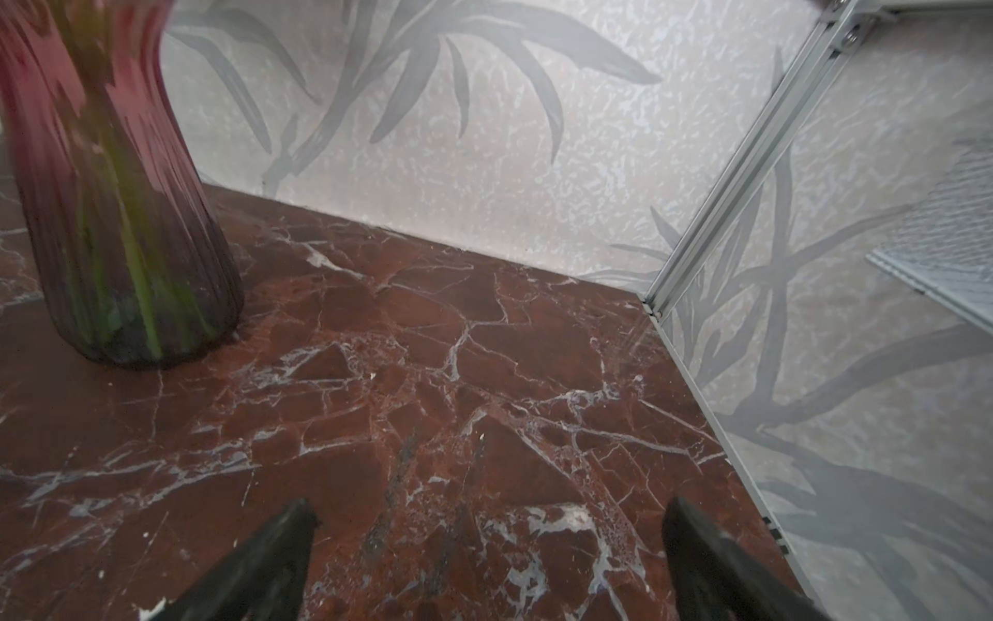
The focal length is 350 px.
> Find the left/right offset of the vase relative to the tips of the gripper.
left 211 mm
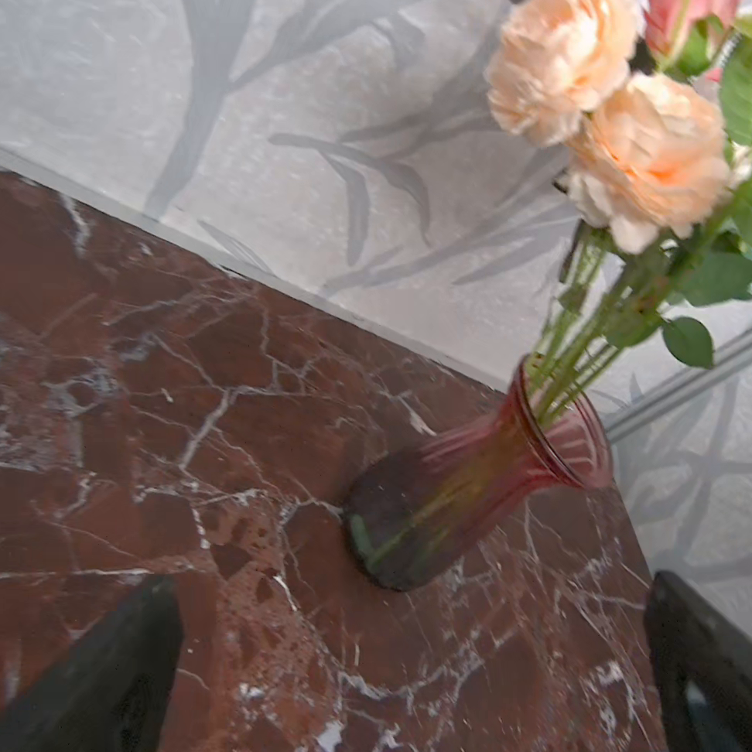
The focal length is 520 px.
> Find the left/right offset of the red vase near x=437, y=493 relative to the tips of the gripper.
right 21 mm
